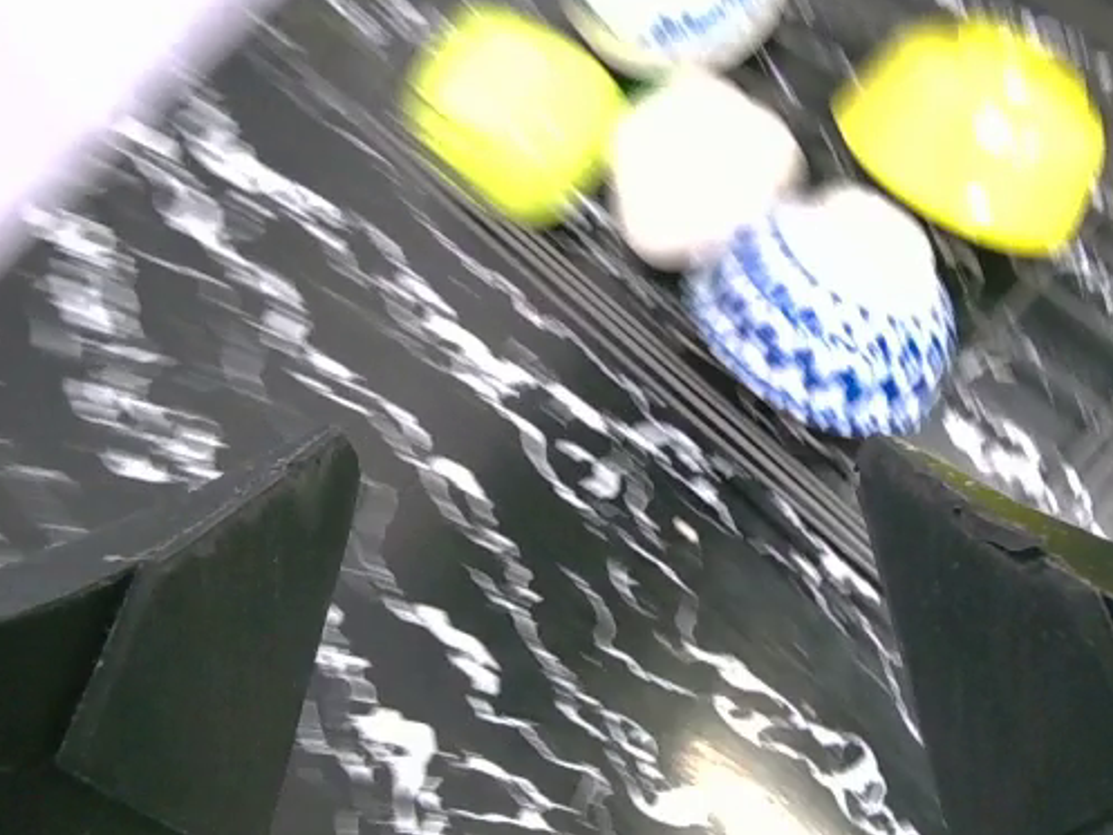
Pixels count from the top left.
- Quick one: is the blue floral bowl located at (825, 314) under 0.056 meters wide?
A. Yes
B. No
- B
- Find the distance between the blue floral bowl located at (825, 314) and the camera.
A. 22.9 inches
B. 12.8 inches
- B
